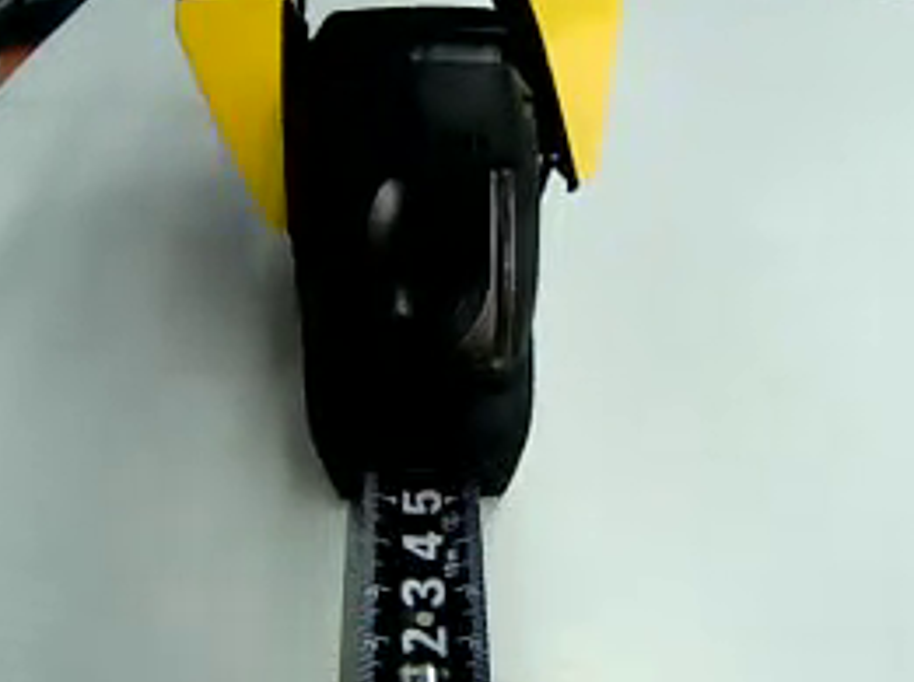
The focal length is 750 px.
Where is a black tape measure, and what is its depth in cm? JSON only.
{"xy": [421, 589], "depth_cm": 13.1}
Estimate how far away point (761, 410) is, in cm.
17.2
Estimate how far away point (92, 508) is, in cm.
15.9
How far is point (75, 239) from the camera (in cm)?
23.0
